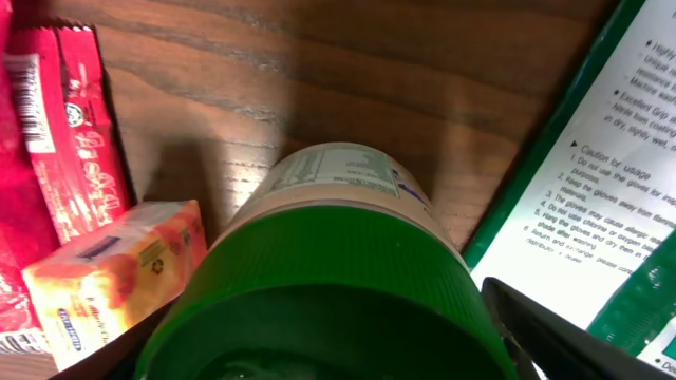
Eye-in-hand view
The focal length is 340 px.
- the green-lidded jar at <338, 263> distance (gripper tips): 1.9 in
